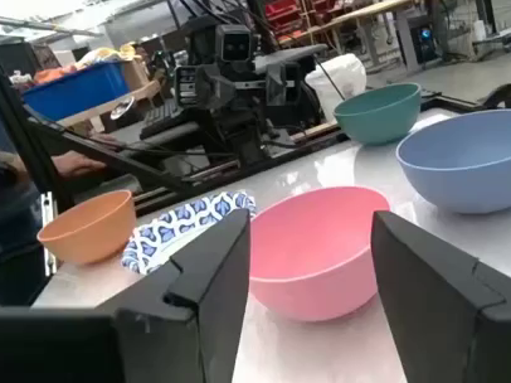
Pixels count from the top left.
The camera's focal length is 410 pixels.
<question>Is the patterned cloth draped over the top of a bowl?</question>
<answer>No, the cloth is lying on the table.</answer>
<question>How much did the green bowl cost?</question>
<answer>I can't tell from the photo.</answer>
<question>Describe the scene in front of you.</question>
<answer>Several plastic-looking bowls in different colours sit on a pale, shiny table, along with a folded cloth that has a blue and white pattern. Your dark gripper fingers reach in from the bottom of the view. Behind the table is a cluttered workspace with black robotic equipment, a blue bin and a white bucket.</answer>
<question>How far ahead of the fingertips, in the direction they point, is the pink bowl @ (315,246)? (Unit: centimeters)</question>
<answer>25.8</answer>
<question>What translation, sideways and vertical only, points the jaws at the pink bowl @ (315,246)? (Unit: centimeters) Positive means right and up.</question>
<answer>[+3.6, -17.1]</answer>
